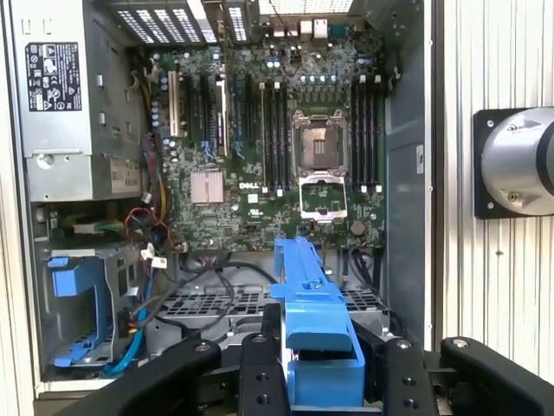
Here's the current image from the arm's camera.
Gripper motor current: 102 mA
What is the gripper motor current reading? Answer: 102 mA
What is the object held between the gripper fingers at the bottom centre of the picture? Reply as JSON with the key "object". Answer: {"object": "long blue plastic part"}
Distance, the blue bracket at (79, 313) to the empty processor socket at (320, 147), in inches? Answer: ~14.7 inches.
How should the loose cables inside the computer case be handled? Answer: Move them gently, without snagging or pulling
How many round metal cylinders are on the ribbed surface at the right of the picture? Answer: Just one
